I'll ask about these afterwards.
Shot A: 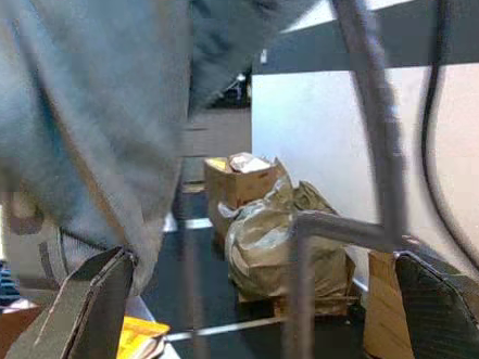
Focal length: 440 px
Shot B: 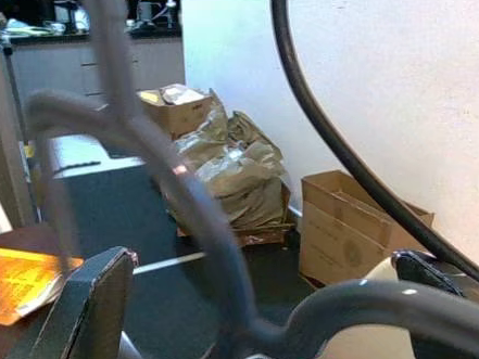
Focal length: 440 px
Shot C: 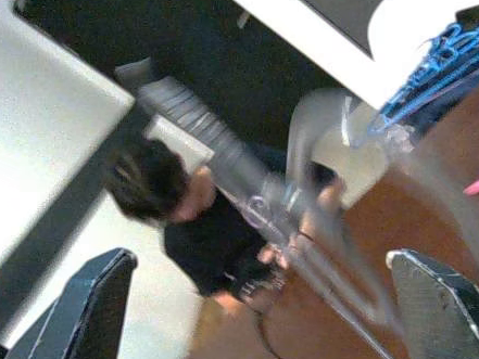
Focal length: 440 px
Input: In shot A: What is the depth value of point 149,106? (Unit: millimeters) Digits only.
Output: 124
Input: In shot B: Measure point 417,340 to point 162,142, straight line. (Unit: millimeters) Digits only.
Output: 76
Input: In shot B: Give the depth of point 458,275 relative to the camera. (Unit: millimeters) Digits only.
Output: 87
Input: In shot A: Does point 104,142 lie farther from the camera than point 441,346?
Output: Yes.
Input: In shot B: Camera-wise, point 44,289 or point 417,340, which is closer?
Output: point 417,340
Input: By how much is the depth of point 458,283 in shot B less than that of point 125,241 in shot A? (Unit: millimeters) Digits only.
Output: 40
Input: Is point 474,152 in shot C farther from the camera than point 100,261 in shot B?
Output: Yes.
